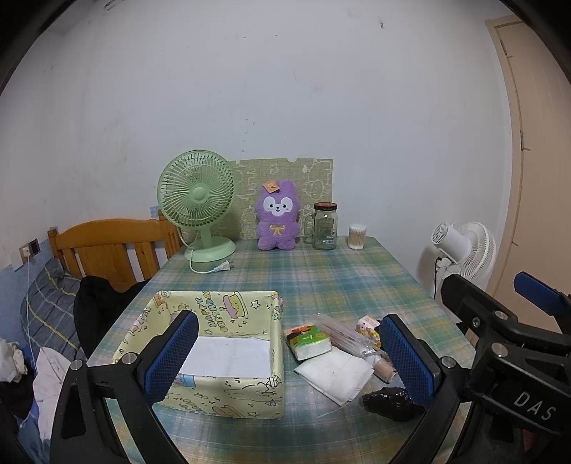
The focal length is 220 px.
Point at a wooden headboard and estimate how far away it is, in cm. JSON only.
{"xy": [107, 246], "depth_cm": 72.9}
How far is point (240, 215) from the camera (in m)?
0.747
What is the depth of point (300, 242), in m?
0.736
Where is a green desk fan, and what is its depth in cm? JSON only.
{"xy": [196, 200], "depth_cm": 50.7}
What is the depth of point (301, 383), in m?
0.262
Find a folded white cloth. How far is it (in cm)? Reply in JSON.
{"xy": [335, 375], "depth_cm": 24.8}
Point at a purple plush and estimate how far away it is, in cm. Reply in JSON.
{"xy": [277, 221], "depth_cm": 65.6}
